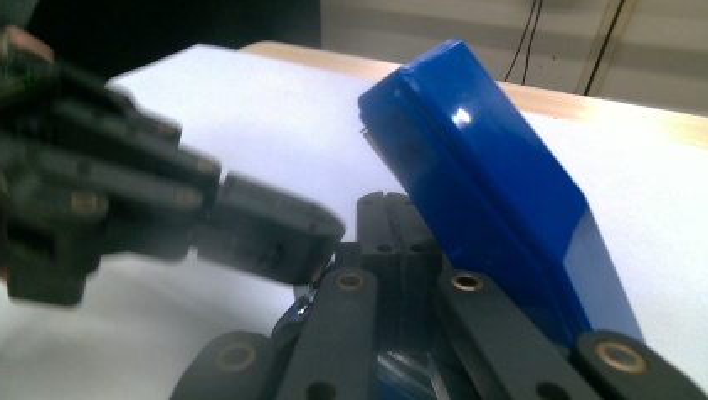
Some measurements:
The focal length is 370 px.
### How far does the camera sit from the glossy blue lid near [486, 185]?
From the viewpoint of this photo, the glossy blue lid near [486, 185] is 6 cm away.

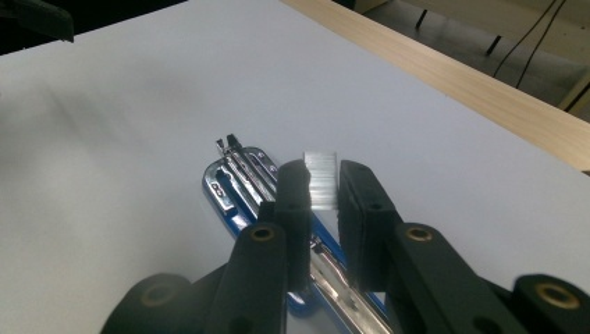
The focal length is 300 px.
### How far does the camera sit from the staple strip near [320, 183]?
From the viewpoint of this photo, the staple strip near [320, 183] is 9 cm away.

